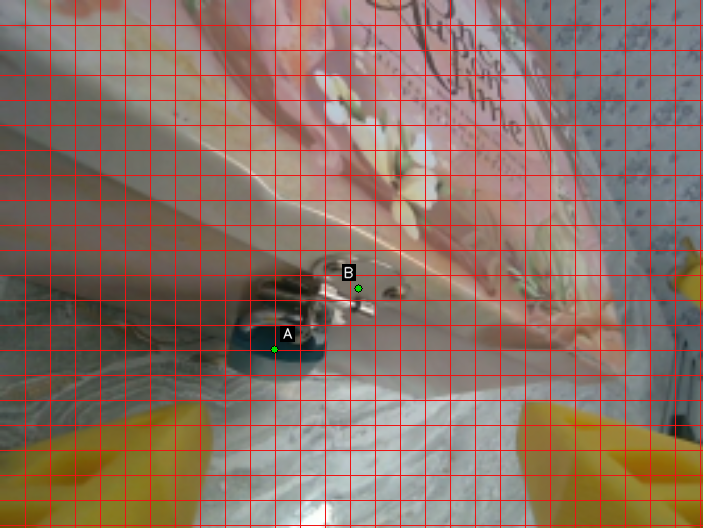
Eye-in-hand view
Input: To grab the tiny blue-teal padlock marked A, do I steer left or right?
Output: left
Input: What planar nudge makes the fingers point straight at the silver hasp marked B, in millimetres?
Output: 1 to the left and 30 up
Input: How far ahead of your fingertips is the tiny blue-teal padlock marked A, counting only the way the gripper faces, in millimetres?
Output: 21
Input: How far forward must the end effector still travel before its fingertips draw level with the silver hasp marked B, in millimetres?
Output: 8
